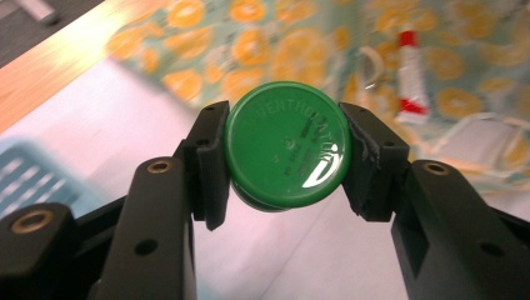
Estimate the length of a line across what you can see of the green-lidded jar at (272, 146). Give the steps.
Real size ≈ 3.7 cm
Opposite edges: (226, 154), (350, 134)
Size in the image = √((350 − 226)² + (154 − 134)²) = 126 px
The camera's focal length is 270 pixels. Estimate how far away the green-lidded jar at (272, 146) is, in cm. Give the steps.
Distance = focal length × real size ÷ size in the image = 270 × 3.7 ÷ 126 = 7.9 cm
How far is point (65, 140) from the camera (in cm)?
27.6
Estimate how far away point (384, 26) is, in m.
0.35
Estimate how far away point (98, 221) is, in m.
0.06
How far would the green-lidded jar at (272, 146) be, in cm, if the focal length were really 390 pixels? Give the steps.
Distance = focal length × real size ÷ size in the image = 390 × 3.7 ÷ 126 = 11.5 cm
